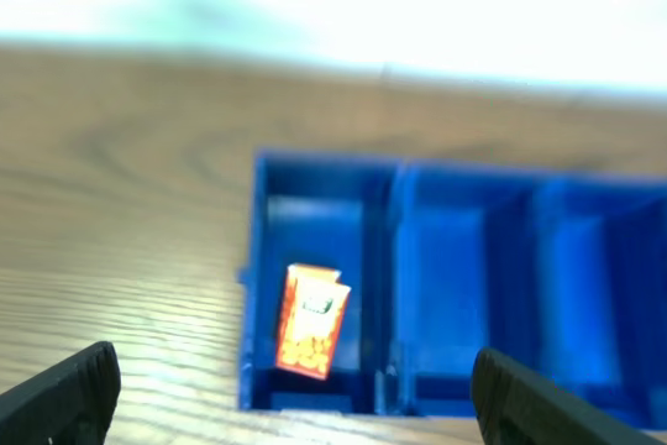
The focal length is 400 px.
Relative to the hand, does the blue three-compartment tray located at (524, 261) fall on the left or right? Answer in a sentence. Answer: It's right for the blue three-compartment tray.
Along the approach direction, how far is the blue three-compartment tray past the fingertips in mm? Tell me briefly. Answer: The blue three-compartment tray: 176 mm.
